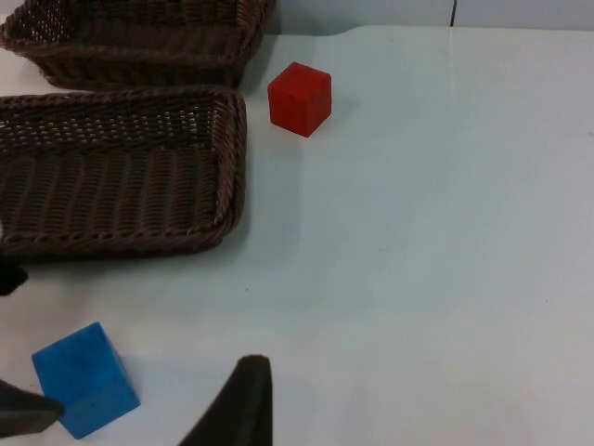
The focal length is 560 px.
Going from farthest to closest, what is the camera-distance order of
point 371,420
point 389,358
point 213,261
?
1. point 213,261
2. point 389,358
3. point 371,420

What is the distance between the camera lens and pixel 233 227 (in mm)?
450

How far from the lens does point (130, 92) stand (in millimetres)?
550

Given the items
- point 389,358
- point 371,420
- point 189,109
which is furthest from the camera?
point 189,109

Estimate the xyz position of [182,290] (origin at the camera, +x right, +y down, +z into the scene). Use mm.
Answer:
(-95, 43, 475)

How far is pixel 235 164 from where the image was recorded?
48.5 cm

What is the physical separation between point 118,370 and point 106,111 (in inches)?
11.14

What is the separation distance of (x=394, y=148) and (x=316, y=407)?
0.29 meters

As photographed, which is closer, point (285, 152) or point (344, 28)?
point (285, 152)

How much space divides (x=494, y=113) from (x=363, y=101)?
13.9 cm

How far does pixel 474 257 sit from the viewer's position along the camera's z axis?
18.91 inches

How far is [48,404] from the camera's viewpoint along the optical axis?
12.25 inches

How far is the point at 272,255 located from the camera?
0.49 metres

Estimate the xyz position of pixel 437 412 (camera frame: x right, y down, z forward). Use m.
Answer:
(0.098, 0.120, 0.395)

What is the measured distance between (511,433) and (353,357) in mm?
118

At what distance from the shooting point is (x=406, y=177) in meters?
0.55

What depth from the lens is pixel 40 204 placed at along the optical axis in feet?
1.74

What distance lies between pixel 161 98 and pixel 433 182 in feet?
0.90

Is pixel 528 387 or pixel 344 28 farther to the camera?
pixel 344 28

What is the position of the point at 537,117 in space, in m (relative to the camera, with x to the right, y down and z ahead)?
(0.252, -0.127, 0.595)

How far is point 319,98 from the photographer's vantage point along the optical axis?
0.58 metres

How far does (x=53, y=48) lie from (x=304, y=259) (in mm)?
359

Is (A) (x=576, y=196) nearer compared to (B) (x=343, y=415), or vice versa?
(B) (x=343, y=415)
